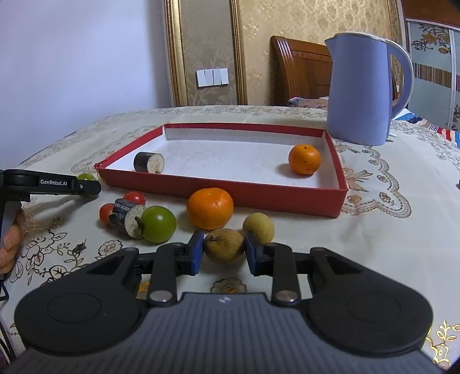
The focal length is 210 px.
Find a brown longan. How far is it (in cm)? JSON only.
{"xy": [224, 246], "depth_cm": 13.1}
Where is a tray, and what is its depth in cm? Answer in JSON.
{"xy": [259, 198], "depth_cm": 21.2}
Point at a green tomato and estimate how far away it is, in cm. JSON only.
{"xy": [158, 223], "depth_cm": 17.7}
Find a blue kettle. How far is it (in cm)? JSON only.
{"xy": [365, 89], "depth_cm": 32.4}
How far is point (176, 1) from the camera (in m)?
0.764
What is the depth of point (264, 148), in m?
0.357
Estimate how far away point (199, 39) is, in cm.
92.1
